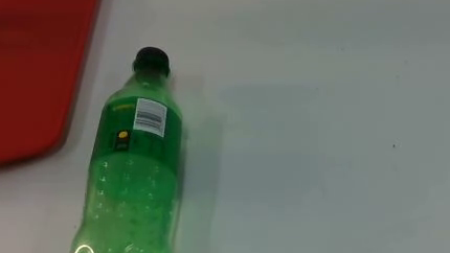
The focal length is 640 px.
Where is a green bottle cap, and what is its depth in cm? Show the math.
Position in the image: (152, 59)
Edge pixels: (136, 58), (169, 62)
Apparent size = sqrt((169 - 136)**2 + (62 - 58)**2) = 33 px
Actual size ~ 2.8 cm
Depth = focal length * actual size / apparent size = 640 * 2.8 / 33 = 54.3 cm
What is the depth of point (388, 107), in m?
0.564
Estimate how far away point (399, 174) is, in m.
0.514
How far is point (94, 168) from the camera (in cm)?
45.7
